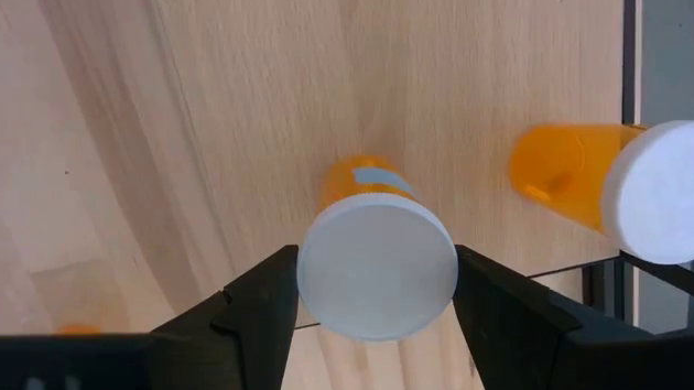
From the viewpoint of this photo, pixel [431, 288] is 4 in away.
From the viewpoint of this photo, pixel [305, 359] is 9 in away.
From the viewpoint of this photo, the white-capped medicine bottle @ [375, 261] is 4 in away.
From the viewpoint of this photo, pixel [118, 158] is 8 in away.
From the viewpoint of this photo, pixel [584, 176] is 5 in away.
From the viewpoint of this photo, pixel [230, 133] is 6 in away.
